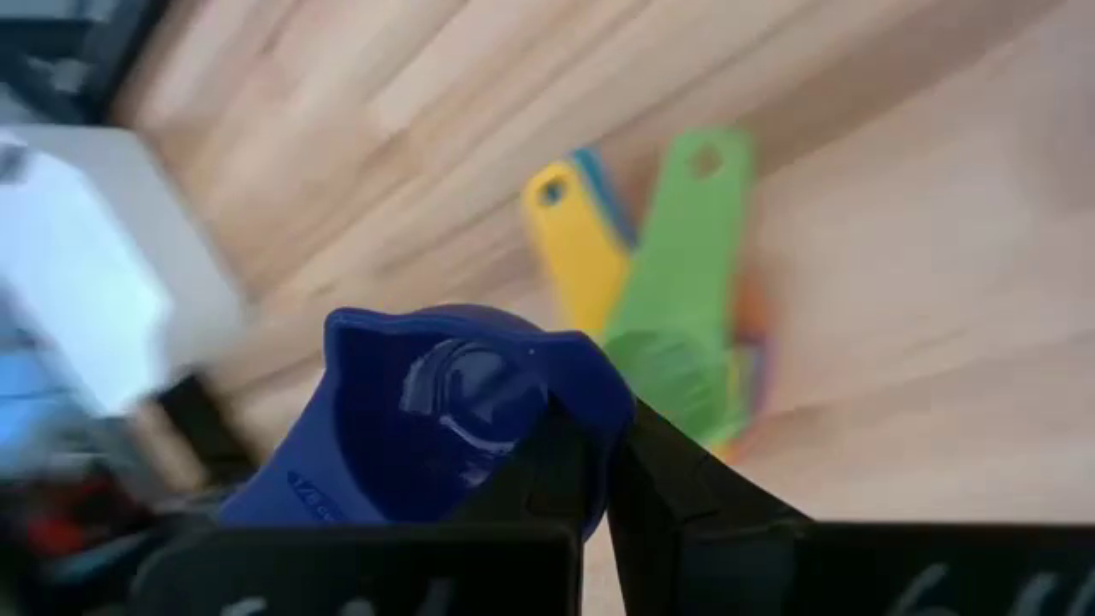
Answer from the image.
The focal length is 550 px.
Rotate this image 180 degrees: would the yellow handle then appear higher than the green cup?
=> No
Rotate this image 180 degrees: would the green cup then appear lower than the yellow handle?
=> No
